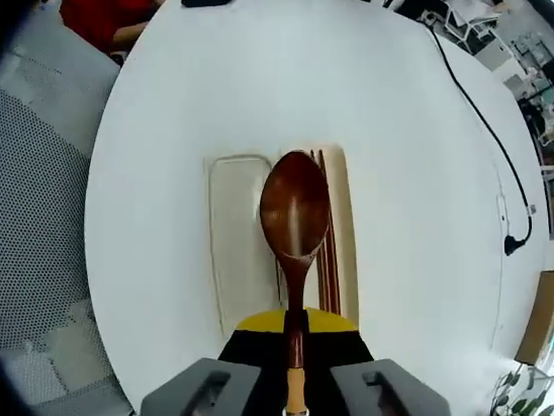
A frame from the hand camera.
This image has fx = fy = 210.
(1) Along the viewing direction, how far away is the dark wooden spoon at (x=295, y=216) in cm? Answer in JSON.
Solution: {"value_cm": 11.9}
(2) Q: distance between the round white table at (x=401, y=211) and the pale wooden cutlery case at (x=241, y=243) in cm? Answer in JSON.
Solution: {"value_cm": 15.6}
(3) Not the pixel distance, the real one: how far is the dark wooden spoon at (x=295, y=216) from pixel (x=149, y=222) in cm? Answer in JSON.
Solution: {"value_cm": 13.0}
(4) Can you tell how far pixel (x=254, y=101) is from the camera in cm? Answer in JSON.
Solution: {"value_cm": 19.2}
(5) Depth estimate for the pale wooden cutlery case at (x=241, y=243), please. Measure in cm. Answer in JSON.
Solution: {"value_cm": 16.7}
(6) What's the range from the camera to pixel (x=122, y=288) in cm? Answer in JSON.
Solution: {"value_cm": 15.0}
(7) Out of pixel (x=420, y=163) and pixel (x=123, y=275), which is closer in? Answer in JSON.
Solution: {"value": "pixel (x=123, y=275)"}
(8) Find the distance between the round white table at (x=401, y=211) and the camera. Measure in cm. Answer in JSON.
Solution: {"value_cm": 18.8}
